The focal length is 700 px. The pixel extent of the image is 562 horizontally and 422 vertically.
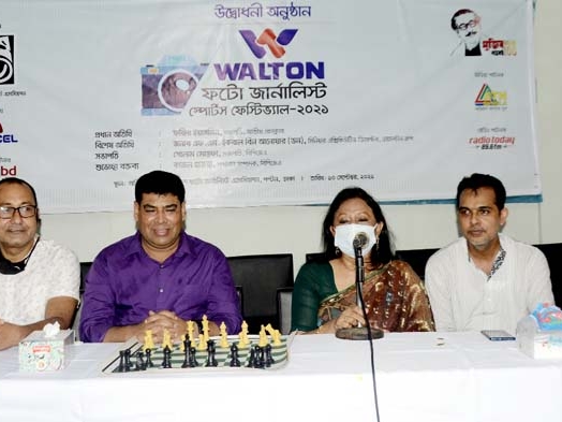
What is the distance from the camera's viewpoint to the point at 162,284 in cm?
287

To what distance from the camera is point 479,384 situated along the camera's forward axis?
1850 millimetres

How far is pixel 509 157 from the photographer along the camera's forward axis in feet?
14.0

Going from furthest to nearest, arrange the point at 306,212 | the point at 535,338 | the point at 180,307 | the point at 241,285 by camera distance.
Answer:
the point at 306,212
the point at 241,285
the point at 180,307
the point at 535,338

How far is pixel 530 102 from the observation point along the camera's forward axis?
429 centimetres

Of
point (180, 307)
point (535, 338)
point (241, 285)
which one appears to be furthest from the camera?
point (241, 285)

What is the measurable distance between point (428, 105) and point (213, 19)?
1.36 metres

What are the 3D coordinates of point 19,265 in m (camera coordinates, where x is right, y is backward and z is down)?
(-1.08, -2.87, 0.23)

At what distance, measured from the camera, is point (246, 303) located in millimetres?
3590

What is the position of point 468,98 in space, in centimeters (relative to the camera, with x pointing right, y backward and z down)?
(111, -422, -67)

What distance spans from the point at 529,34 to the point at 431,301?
2079mm

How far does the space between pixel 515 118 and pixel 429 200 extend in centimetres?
71

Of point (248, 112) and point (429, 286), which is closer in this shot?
point (429, 286)

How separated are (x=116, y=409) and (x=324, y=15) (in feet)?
9.71

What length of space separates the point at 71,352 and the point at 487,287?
176 centimetres

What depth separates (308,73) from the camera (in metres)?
4.13

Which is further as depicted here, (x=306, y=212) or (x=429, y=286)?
(x=306, y=212)

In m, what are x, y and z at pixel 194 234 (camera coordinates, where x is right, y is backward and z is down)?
(-0.52, -4.25, 0.14)

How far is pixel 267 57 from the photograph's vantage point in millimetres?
4121

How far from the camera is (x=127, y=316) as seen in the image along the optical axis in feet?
9.44

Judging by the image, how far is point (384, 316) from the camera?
111 inches

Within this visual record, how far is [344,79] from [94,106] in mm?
1465

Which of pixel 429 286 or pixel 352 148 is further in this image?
pixel 352 148
